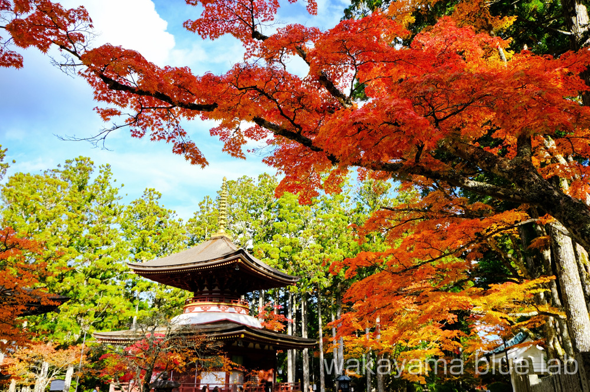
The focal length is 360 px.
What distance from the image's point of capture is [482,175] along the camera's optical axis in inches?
419

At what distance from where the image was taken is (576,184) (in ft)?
22.4

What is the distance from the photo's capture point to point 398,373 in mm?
18359

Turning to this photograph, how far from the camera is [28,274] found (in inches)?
414

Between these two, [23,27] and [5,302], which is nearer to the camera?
[23,27]

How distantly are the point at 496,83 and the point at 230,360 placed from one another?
11.6 meters

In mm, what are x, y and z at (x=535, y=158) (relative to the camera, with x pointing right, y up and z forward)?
(5317, 835, 7855)

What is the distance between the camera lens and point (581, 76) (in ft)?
21.5

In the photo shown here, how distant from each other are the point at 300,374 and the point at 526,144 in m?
27.8

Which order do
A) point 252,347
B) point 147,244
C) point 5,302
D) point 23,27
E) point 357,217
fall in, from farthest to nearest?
point 357,217
point 147,244
point 252,347
point 5,302
point 23,27

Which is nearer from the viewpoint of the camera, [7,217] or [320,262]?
[7,217]

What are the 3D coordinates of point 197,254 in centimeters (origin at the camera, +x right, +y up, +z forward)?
(-402, -241, 1464)

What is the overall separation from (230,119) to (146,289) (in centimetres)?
1638

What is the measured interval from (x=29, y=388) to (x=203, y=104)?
18.5 metres

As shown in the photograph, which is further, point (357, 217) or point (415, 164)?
point (357, 217)

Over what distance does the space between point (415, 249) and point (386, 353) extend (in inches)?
531

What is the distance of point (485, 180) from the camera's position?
10.6 meters

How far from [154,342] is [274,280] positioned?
6.11 metres

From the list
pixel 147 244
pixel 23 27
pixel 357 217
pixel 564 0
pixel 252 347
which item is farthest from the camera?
pixel 357 217

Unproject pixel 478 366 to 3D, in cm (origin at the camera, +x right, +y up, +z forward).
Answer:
(969, -899, 1873)

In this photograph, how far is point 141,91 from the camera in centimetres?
516

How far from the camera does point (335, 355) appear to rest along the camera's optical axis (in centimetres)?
2097

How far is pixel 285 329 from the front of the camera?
28.3m
